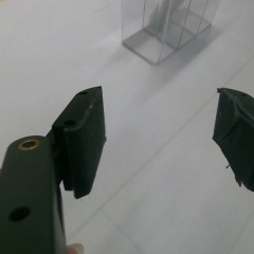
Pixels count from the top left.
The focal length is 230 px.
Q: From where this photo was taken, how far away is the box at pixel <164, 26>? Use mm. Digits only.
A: 227
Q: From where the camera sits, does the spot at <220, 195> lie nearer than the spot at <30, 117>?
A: yes
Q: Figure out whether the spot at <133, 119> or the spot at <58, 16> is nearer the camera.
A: spot at <133, 119>
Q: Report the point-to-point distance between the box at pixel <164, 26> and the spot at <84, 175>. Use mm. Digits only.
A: 190
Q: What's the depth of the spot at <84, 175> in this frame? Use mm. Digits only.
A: 88
